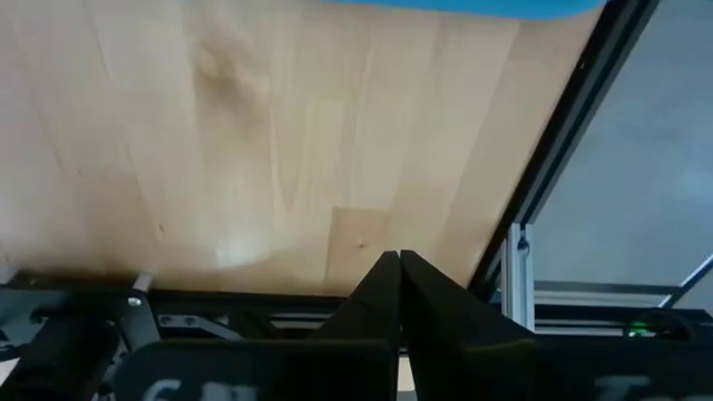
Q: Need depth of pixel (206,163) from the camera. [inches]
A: about 10.1 in
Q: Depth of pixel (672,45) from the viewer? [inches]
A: about 10.2 in
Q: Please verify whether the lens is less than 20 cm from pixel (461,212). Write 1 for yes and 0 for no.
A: 0
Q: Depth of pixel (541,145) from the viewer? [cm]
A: about 27.2 cm
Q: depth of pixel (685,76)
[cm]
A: about 27.7 cm
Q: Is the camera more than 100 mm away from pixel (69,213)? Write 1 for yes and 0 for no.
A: 1
